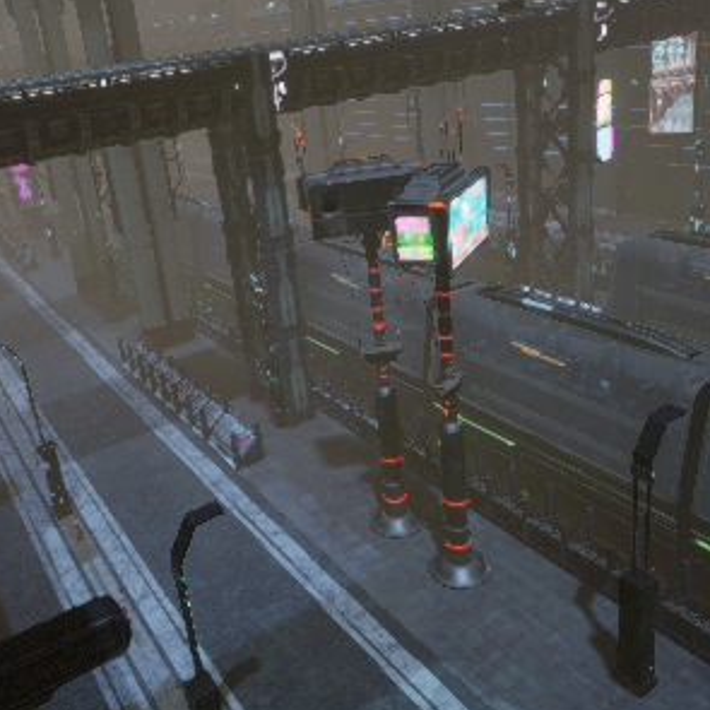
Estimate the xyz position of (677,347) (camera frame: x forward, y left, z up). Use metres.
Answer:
(17.48, -6.93, 0.23)

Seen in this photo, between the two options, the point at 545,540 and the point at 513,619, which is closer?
the point at 513,619

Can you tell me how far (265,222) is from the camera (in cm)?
2297

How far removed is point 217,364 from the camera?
31.1 metres

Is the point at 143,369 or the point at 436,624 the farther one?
the point at 143,369

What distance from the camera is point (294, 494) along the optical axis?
882 inches

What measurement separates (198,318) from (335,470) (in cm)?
1369

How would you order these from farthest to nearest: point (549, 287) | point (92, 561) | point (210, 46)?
point (210, 46) > point (549, 287) > point (92, 561)

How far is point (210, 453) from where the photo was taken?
81.6ft

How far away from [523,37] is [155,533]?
2030 centimetres

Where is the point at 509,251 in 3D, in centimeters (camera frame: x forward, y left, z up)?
(3613, -697, 491)

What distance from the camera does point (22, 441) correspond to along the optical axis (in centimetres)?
2661

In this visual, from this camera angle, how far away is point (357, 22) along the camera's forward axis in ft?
193

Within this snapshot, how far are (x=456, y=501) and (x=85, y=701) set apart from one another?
901cm

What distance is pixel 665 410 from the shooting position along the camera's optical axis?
1390 centimetres

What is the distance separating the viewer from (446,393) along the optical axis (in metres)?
16.7

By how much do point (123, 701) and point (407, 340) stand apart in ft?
49.6

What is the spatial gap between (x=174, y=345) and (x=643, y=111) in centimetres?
2797

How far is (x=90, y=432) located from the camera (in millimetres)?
26857

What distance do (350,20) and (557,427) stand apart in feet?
163

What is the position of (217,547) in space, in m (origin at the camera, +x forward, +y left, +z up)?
(20.50, 3.70, -5.02)

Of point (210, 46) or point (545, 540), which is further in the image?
point (210, 46)

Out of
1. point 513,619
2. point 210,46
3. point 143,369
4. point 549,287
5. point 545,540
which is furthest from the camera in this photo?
point 210,46
